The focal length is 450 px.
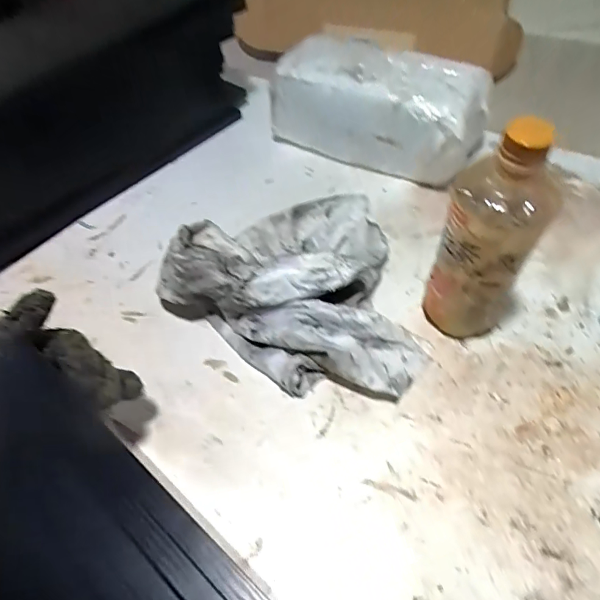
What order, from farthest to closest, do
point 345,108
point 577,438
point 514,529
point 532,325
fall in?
1. point 345,108
2. point 532,325
3. point 577,438
4. point 514,529

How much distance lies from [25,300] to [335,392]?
24.4 cm

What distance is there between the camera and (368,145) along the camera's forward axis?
1.709ft

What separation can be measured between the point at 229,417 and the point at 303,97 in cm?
36.0

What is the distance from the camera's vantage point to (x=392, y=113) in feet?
1.558

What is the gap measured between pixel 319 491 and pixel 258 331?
0.477 feet

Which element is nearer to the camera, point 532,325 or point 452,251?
point 452,251

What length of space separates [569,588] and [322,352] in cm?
23.4

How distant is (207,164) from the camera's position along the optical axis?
630 millimetres

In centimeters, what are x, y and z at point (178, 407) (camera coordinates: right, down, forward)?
(-10.6, 9.4, 39.4)

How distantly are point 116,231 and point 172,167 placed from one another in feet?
0.436

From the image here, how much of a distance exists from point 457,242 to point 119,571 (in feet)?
0.940

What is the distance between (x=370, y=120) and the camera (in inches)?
19.52

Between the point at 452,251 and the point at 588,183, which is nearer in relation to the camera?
the point at 452,251

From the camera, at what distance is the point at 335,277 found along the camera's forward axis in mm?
391

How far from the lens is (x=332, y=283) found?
1.289 ft

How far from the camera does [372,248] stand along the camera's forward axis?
0.448 m

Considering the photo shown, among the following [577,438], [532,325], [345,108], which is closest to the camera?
[577,438]

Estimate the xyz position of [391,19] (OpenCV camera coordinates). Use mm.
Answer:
(130, -398, 643)

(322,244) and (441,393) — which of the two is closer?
(441,393)

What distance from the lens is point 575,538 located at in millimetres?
325

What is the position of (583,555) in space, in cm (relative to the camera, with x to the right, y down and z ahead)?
(19.9, 18.0, 31.8)

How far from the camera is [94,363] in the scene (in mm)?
299
